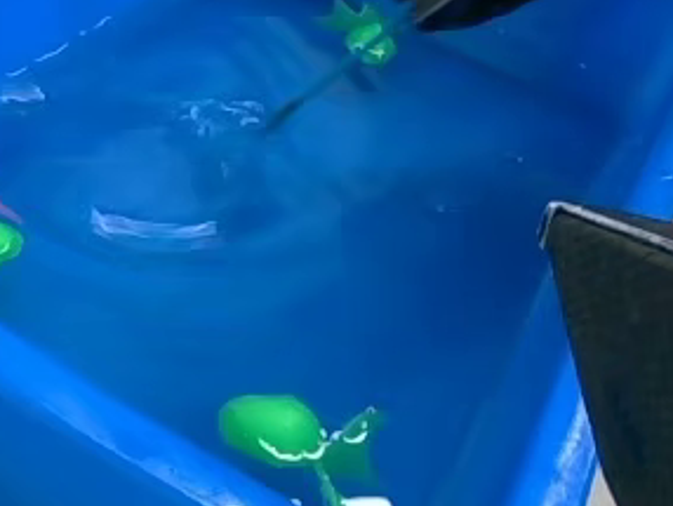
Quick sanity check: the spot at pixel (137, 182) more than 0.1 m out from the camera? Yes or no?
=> Yes.
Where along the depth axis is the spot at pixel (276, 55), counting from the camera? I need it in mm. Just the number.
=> 331
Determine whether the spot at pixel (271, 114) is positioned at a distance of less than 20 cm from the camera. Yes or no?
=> No.
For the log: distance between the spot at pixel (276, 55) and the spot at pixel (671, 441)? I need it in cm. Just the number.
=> 26.9
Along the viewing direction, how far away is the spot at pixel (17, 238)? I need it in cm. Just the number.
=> 22.0
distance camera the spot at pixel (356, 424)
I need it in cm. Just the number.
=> 20.9
